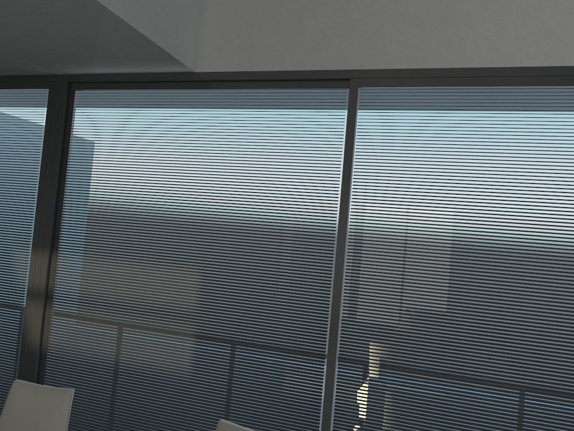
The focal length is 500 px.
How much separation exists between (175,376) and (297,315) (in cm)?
84

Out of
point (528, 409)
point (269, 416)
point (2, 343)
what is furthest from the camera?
point (2, 343)

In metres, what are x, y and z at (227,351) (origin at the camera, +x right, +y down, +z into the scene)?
(-0.35, 0.79, 2.91)

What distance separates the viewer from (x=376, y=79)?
108 inches

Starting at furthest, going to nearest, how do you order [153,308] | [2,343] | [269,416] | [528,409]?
[2,343] → [153,308] → [269,416] → [528,409]

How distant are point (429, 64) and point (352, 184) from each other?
0.76 meters

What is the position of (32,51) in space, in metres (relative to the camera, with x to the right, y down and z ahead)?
(-1.51, -0.97, 2.96)

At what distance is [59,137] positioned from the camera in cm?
334

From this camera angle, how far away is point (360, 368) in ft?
8.71

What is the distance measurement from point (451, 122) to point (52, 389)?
235 cm

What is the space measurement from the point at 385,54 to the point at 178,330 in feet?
6.57

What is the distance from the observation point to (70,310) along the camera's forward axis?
10.7 feet

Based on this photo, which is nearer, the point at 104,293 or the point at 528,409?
the point at 528,409

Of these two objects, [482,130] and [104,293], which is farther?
[104,293]

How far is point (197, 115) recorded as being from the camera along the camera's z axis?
308cm

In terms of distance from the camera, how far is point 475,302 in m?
2.52

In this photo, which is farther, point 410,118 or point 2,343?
point 2,343

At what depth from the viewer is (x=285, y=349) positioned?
2.78 metres

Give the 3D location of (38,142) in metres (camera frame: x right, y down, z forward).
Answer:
(-1.70, -0.50, 3.41)

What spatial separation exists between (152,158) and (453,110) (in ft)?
5.97

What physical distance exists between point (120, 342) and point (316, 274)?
1315mm

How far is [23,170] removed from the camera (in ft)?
11.2

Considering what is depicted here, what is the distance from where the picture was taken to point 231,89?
119 inches
